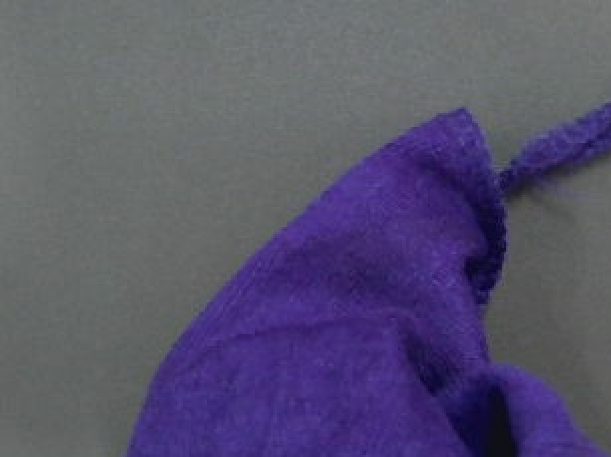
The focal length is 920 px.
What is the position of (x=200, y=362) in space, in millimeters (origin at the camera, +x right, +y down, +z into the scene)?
(-20, 26, 179)

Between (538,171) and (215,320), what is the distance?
0.253 feet

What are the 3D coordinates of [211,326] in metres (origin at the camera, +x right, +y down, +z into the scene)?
(-0.019, 0.020, 0.186)

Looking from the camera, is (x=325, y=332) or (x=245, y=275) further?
(x=245, y=275)

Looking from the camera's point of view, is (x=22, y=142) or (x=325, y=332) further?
(x=22, y=142)

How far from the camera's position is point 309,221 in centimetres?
18.8

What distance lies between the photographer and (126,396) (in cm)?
20.2

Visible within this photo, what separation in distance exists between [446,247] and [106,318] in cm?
7.6

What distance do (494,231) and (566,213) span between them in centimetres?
2.3

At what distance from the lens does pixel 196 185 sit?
0.201 meters

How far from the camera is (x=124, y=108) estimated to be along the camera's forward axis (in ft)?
0.658

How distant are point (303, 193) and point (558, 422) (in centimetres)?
7.7

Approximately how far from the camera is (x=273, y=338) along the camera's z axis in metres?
0.169

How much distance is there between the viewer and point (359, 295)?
181 mm

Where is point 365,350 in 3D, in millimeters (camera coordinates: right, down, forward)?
(10, 21, 156)

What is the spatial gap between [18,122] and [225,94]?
46mm

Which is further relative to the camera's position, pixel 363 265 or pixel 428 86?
pixel 428 86

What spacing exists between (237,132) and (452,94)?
0.048m

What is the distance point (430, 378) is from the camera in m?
0.168

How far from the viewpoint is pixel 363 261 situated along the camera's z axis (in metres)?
0.182

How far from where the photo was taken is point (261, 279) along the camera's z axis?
0.612 ft
